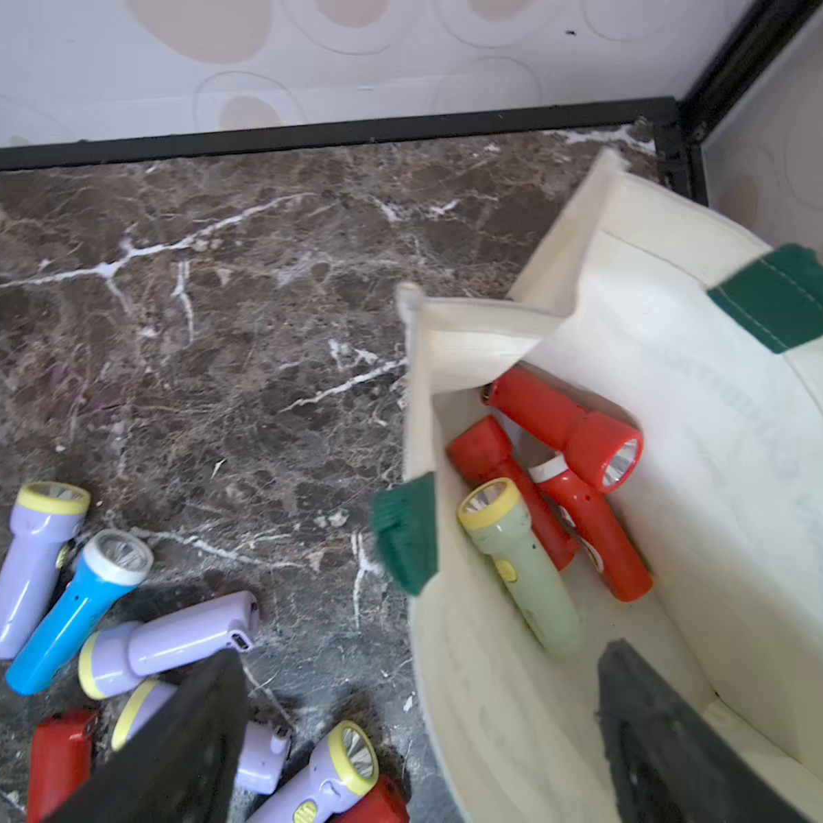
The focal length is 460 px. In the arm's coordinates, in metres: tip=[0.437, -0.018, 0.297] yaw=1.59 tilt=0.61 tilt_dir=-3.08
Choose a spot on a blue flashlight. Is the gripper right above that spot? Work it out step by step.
Blue flashlight: pixel (114, 561)
Spot straight below the gripper: (427, 592)
Offset right in the picture ≈ -0.235 m
Offset up in the picture ≈ -0.022 m (as if seen from straight overhead; perspective puts the point's pixel above the landing spot)
Picture right, in the arm's axes = (cos(yaw), sin(yaw)) = (cos(1.59), sin(1.59)) = (-0.019, 1.000)
Picture up, in the arm's axes = (-sin(yaw), cos(yaw)) = (-1.000, -0.019)
Move = offset right × picture right + offset up × picture up = -0.235 × (-0.019, 1.000) + (-0.022) × (-1.000, -0.019) = (0.026, -0.235) m
Goal = tip + move = (0.437, -0.018) + (0.026, -0.235) = (0.463, -0.253) m
Length of the move = √(0.026² + (-0.235)²) = 0.236 m
Lined up (within 0.02 m)? 0.236 ≥ 0.02, so no
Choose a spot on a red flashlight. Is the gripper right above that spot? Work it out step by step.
Red flashlight: pixel (599, 444)
Spot straight below the gripper: (427, 592)
Offset right in the picture ≈ 0.109 m
Offset up in the picture ≈ 0.060 m
Picture right, in the arm's axes = (cos(yaw), sin(yaw)) = (cos(1.59), sin(1.59)) = (-0.019, 1.000)
Picture up, in the arm's axes = (-sin(yaw), cos(yaw)) = (-1.000, -0.019)
Move = offset right × picture right + offset up × picture up = 0.109 × (-0.019, 1.000) + 0.060 × (-1.000, -0.019) = (-0.062, 0.108) m
Goal = tip + move = (0.437, -0.018) + (-0.062, 0.108) = (0.375, 0.090) m
Length of the move = √((-0.062)² + 0.108²) = 0.125 m
Lined up (within 0.02 m)? 0.125 ≥ 0.02, so no
